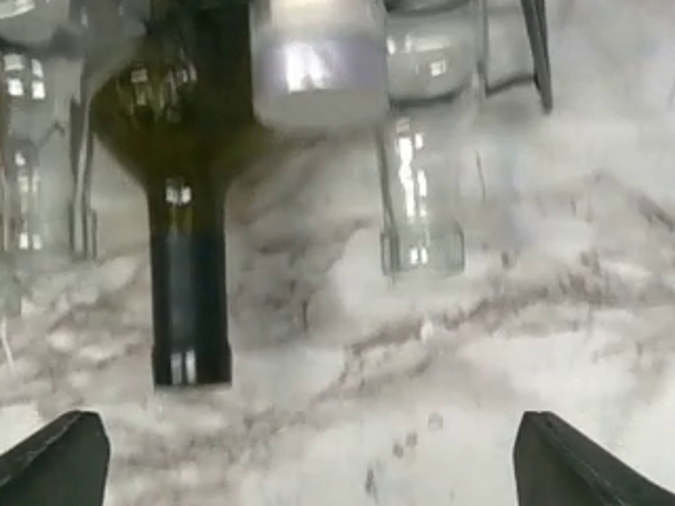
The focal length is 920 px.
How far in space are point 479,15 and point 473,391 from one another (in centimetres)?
15.4

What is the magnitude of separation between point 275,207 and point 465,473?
0.446ft

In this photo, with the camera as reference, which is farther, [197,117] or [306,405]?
[306,405]

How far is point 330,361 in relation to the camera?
14.84 inches

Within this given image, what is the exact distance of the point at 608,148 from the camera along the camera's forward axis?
1.189ft

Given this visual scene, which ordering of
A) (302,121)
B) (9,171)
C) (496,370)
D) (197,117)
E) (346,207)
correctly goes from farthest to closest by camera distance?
(346,207)
(496,370)
(197,117)
(9,171)
(302,121)

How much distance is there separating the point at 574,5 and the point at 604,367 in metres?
0.146

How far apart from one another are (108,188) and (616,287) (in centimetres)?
22.4

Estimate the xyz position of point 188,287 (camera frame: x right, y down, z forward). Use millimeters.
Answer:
(-54, 13, 334)

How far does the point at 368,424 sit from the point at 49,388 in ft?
0.480

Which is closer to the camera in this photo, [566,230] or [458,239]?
[458,239]

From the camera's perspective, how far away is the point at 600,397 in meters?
0.348

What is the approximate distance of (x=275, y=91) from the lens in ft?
0.721

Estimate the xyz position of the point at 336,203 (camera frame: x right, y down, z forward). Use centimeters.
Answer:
(0.0, -2.0, 38.7)

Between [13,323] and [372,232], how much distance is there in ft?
0.559

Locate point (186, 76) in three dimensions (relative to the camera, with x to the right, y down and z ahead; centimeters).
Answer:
(-5.4, -6.2, 33.2)

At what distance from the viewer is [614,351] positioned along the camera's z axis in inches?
13.76

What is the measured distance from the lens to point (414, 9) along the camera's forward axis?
1.283 ft

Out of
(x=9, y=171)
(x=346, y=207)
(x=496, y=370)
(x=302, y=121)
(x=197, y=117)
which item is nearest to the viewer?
(x=302, y=121)

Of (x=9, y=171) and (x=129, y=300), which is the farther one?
(x=129, y=300)

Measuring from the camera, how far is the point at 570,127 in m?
0.367

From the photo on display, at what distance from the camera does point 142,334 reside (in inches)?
15.73

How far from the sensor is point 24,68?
0.268 meters
